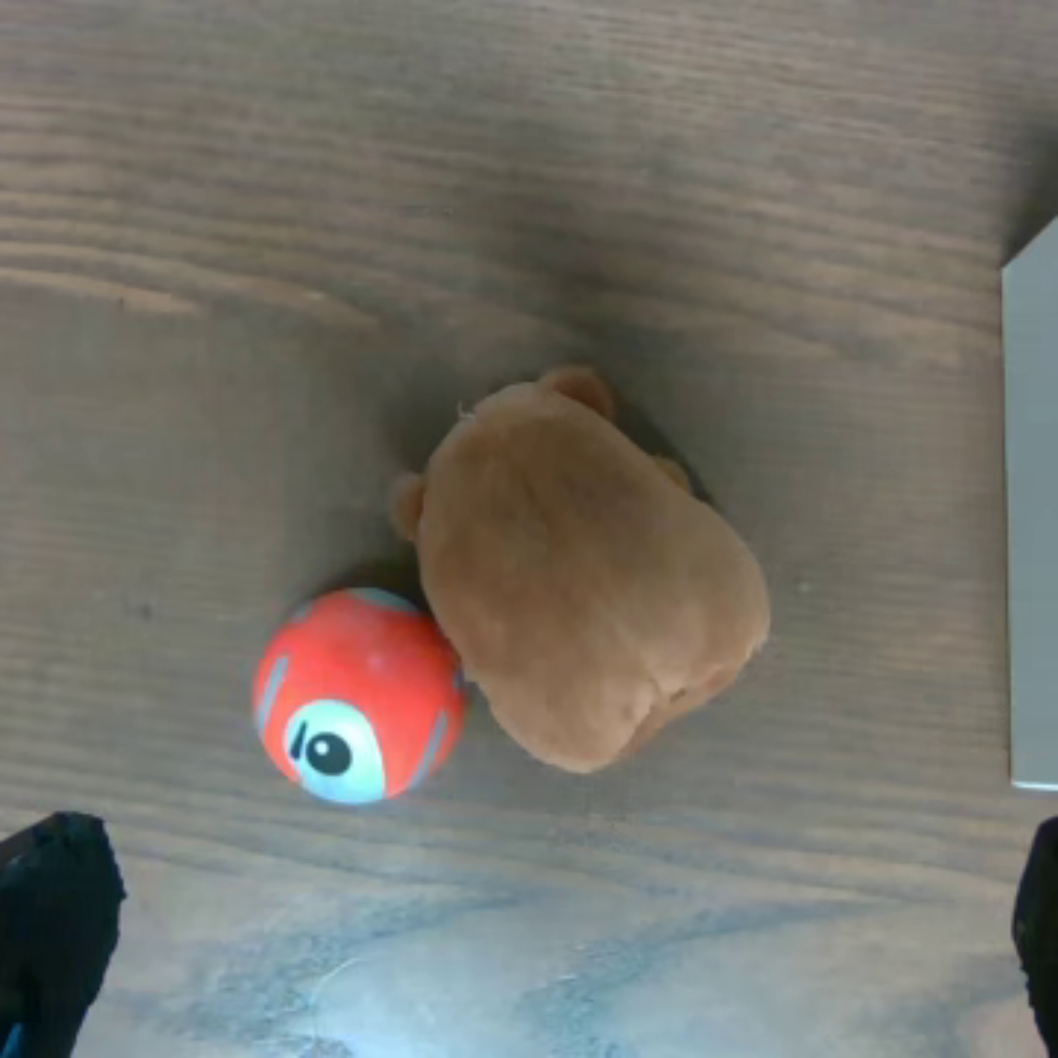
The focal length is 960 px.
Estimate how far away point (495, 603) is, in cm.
23.4
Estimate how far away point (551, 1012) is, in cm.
28.4
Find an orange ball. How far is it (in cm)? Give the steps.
Location: (360, 700)
Endpoints: (286, 624), (432, 769)
Span in the image = √((432 − 286)² + (769 − 624)²) = 206 px
Real span ≈ 5.6 cm
Depth = focal length × real span / span in the image = 960 × 5.6 / 206 = 26.1 cm
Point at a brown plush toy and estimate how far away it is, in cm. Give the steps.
Location: (595, 589)
Endpoints: (457, 647), (688, 485)
Span in the image = √((688 − 457)² + (647 − 485)²) = 282 px
Real span ≈ 7.3 cm
Depth = focal length × real span / span in the image = 960 × 7.3 / 282 = 24.9 cm
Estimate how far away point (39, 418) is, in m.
0.31
